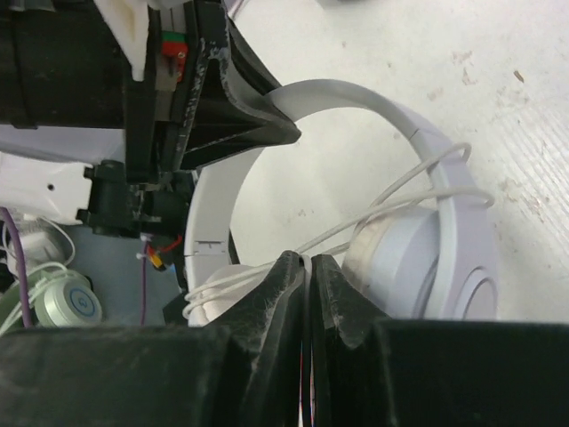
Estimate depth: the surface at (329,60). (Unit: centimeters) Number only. 43.4
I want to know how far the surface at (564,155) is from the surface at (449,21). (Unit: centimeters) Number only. 16.3
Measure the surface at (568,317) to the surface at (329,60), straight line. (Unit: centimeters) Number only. 33.9
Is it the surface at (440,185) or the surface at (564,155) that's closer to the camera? surface at (440,185)
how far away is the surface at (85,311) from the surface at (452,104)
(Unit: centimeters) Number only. 62.5
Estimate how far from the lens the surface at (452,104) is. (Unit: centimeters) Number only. 32.6
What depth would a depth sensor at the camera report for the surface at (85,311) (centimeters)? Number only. 65.1
